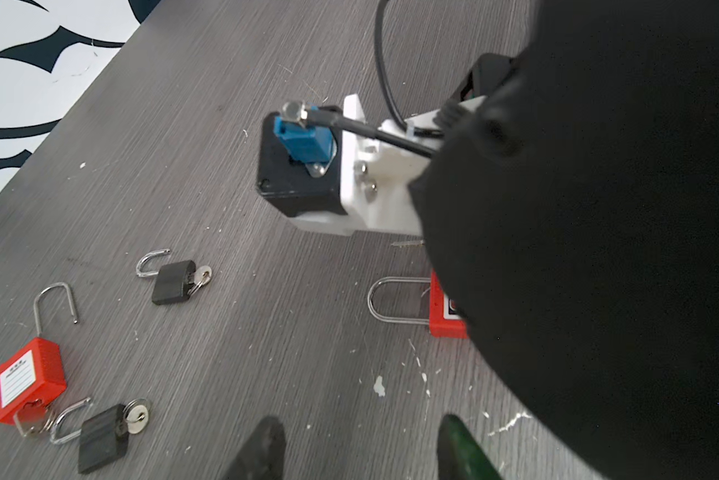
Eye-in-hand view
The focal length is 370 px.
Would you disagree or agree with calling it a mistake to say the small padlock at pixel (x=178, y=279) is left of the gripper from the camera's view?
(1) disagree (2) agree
1
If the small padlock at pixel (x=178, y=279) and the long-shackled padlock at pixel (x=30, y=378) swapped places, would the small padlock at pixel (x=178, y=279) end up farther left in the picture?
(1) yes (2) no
1
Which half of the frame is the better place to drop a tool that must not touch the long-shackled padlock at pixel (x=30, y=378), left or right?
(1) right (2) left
1
